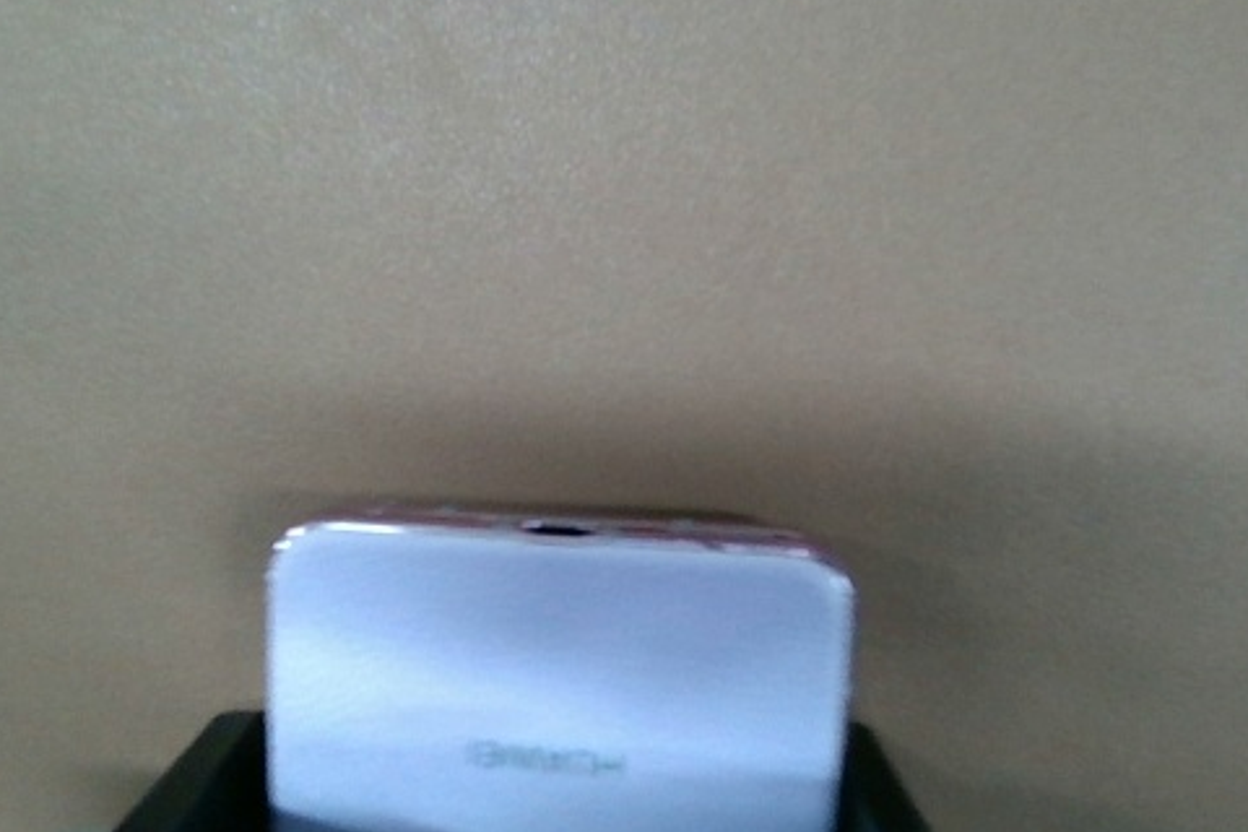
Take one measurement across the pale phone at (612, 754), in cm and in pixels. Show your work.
Physical size ≈ 7.1 cm
Endpoints: (269, 754), (841, 754)
Size in the image = 841 - 269 = 572 px
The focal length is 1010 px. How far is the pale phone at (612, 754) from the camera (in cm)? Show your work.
Depth = focal length * physical size / size in the image = 1010 * 7.1 / 572 = 12.5 cm
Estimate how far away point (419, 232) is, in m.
0.137
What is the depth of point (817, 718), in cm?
12.2
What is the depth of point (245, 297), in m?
0.138
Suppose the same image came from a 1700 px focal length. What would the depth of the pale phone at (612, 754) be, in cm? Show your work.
Depth = focal length * physical size / size in the image = 1700 * 7.1 / 572 = 21.1 cm
